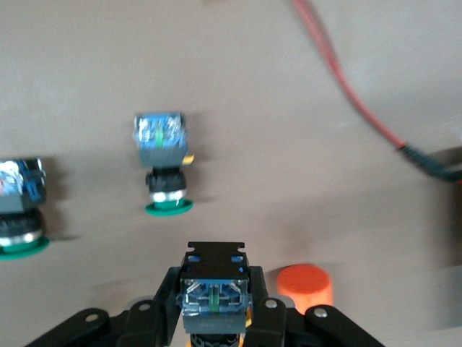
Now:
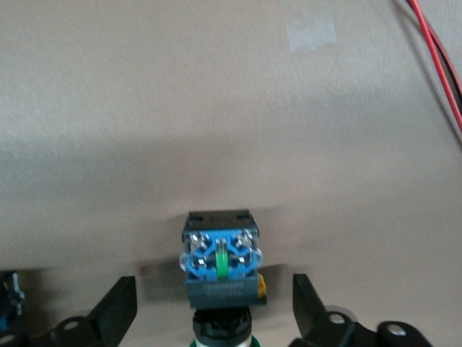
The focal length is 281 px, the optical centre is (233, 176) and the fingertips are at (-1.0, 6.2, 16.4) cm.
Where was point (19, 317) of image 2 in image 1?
[43, 186]
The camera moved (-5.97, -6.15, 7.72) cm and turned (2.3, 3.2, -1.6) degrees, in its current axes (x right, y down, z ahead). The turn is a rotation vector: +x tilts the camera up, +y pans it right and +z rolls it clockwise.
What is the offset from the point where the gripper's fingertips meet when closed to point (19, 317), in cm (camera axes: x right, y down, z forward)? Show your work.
In image 1: (43, 186)
Lens distortion: small
Corrected for the turn = (43, 186) rotated by (-2.3, -3.2, 1.6) degrees = (18, 192)
Parallax in y = 192 − 317 = -125 px
Pixels from centre = 192 − 176 = 16 px
Depth = (focal length × move down − pixels from centre × move ahead) / parallax = (281 × (-6.15) − 16 × 7.72) / (-125) = (-1728.15 − 123.52) / (-125) = -1851.67 / (-125) = 14.8 cm
Right of the camera = (x − centre x) × depth / focal length = (19 − 233) × 14.8 / 281 = -11.3 cm
Down from the camera = (y − centre y) × depth / focal length = (317 − 176) × 14.8 / 281 = 7.4 cm
Offset = (right, down, depth) − fingertips = (-11.3, 7.4, 14.8) − (-1.0, 6.2, 16.4) = (-10.3, 1.2, -1.6) cm
Is that point where the fingertips would close? no
